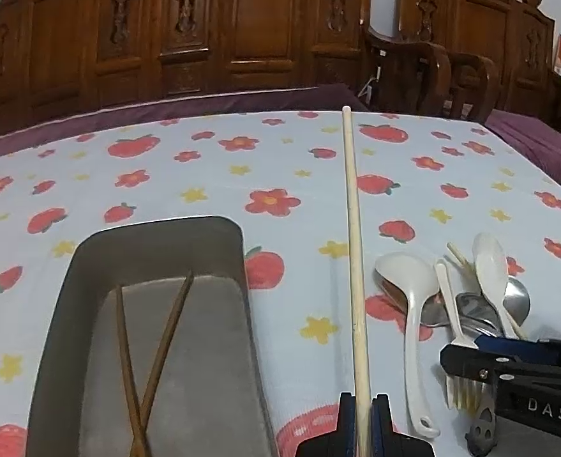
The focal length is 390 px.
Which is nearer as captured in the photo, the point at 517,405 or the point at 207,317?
the point at 517,405

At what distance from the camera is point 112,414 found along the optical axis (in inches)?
8.03

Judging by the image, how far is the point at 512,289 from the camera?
264 mm

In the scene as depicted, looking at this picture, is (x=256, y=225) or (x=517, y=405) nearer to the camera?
(x=517, y=405)

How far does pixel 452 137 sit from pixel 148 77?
97.2 cm

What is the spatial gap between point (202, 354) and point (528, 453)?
0.22 m

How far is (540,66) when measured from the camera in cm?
126.4

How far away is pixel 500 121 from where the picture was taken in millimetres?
1104

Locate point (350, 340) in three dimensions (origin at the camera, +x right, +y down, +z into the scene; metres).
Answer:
(0.047, 0.075, 0.253)

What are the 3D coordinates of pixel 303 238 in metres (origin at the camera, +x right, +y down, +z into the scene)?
(0.021, 0.009, 0.352)

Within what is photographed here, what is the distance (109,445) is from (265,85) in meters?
1.19

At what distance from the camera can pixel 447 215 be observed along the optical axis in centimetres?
39.5

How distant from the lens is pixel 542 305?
28.0cm

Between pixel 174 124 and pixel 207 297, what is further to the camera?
pixel 174 124

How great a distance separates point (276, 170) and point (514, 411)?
1.247 ft

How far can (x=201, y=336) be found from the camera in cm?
25.5

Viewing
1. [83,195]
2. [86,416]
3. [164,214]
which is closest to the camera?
[86,416]

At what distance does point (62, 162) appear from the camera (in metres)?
0.53

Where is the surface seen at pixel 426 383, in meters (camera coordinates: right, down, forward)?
(0.091, 0.097, 0.222)

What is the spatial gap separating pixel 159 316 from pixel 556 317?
0.32 metres

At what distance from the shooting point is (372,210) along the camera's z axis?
1.296 ft

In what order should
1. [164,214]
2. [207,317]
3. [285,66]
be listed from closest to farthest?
[207,317]
[164,214]
[285,66]

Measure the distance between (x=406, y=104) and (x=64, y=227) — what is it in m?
0.79
